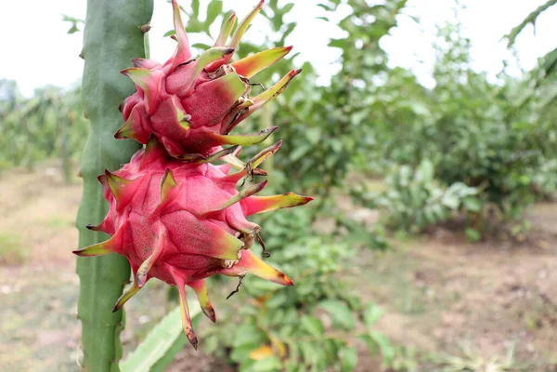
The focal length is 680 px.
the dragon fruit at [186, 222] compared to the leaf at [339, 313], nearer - The dragon fruit
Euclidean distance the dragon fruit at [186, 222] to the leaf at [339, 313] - 19.8 inches
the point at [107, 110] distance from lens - 21.3 inches
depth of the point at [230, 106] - 19.7 inches
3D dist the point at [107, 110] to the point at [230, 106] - 4.3 inches
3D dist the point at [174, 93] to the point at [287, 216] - 20.9 inches
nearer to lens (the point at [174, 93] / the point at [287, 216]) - The point at [174, 93]
